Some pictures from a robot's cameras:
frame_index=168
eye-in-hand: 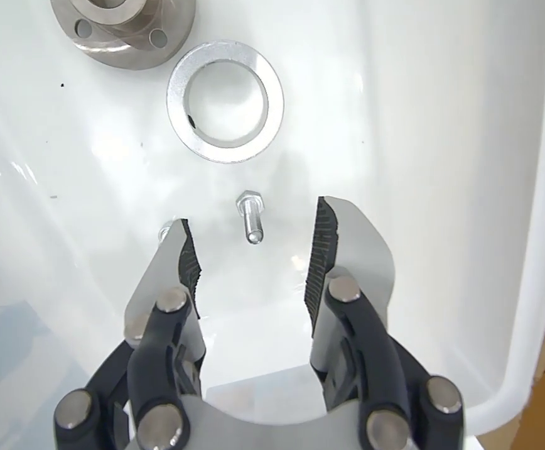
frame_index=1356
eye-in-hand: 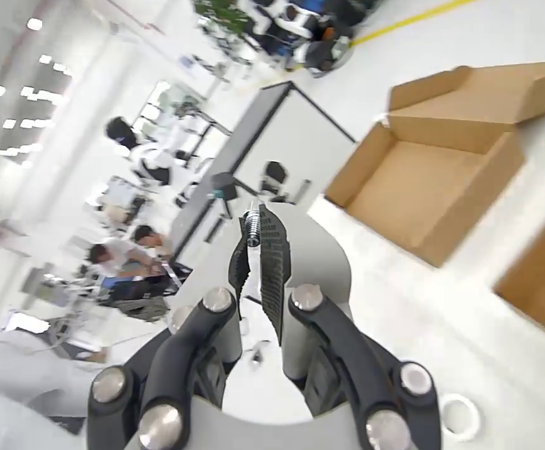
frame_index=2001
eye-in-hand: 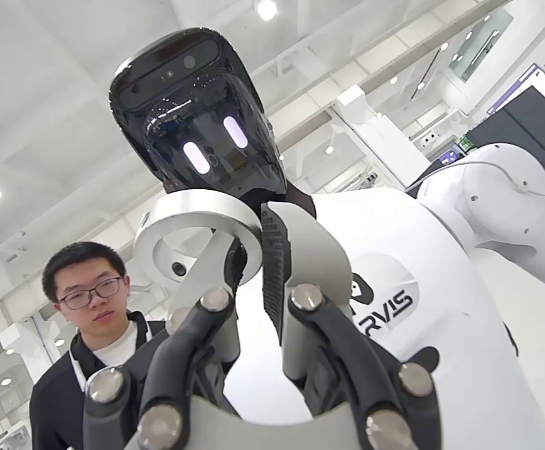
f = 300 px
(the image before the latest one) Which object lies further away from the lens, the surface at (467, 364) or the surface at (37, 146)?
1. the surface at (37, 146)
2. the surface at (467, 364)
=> 1. the surface at (37, 146)
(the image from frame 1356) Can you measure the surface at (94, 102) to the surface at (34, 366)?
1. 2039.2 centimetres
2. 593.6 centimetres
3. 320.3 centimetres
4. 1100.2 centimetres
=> 2. 593.6 centimetres
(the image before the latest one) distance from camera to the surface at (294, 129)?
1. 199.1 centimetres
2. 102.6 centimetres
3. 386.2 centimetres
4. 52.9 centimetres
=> 2. 102.6 centimetres
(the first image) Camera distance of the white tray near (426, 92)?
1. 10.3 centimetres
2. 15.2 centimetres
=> 2. 15.2 centimetres
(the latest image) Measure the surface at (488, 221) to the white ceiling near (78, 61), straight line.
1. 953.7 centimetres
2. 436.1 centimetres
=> 2. 436.1 centimetres
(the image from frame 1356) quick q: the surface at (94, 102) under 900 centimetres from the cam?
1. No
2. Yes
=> 2. Yes
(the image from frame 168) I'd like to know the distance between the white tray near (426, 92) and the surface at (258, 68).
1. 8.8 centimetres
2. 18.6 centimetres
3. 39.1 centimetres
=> 1. 8.8 centimetres
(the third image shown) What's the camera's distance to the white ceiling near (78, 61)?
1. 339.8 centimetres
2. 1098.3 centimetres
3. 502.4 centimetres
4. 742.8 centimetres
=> 1. 339.8 centimetres
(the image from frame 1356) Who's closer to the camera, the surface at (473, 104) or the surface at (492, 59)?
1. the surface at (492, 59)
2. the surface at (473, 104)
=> 2. the surface at (473, 104)
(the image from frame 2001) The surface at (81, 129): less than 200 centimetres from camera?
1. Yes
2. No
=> 2. No
